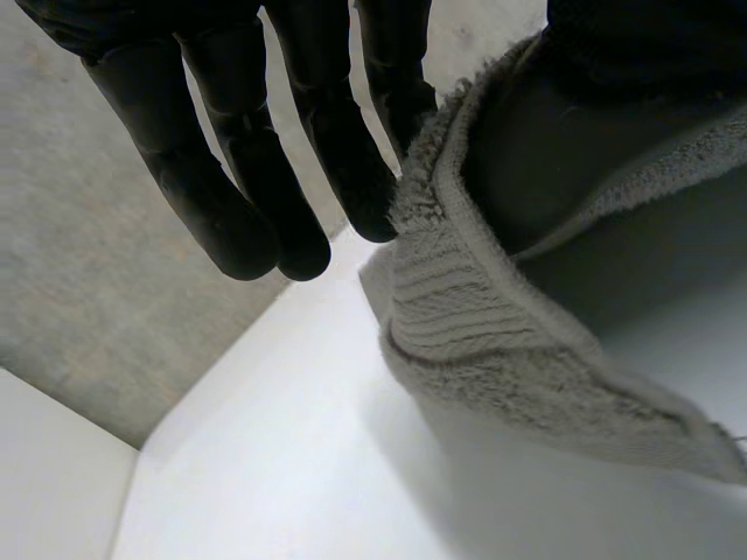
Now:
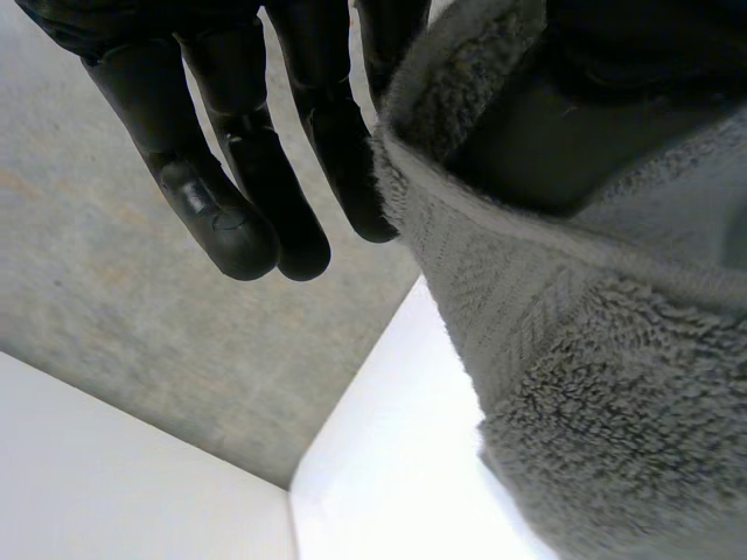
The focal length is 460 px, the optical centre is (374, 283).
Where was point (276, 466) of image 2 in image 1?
[131, 420]
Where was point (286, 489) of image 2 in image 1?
[137, 448]
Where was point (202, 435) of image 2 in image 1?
[40, 369]
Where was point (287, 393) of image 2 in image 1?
[159, 337]
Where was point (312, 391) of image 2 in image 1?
[191, 339]
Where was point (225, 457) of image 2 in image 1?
[68, 401]
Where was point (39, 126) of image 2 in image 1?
out of view
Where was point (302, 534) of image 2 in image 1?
[132, 506]
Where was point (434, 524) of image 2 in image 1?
[260, 523]
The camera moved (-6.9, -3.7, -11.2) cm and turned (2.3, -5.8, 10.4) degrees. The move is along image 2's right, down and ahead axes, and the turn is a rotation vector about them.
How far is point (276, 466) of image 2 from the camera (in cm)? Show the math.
In image 1: (131, 420)
Lens distortion: small
Corrected for the turn = (131, 420) rotated by (-2.3, 5.8, -10.4) degrees = (213, 470)
Parallax in x = 213 − 276 = -63 px
Pixels from centre = 213 − 374 = -161 px
Depth = (focal length × move right − pixels from centre × move ahead) / parallax = (460 × (-6.9) − (-161) × (-11.2)) / (-63) = (-3174 − 1803.2) / (-63) = -4977.2 / (-63) = 79.0 cm
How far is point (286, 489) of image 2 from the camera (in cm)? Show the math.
In image 1: (137, 448)
Lens distortion: small
Corrected for the turn = (137, 448) rotated by (-2.3, 5.8, -10.4) degrees = (223, 497)
Parallax in x = 223 − 286 = -63 px
Pixels from centre = 223 − 374 = -151 px
Depth = (focal length × move right − pixels from centre × move ahead) / parallax = (460 × (-6.9) − (-151) × (-11.2)) / (-63) = (-3174 − 1691.2) / (-63) = -4865.2 / (-63) = 77.2 cm
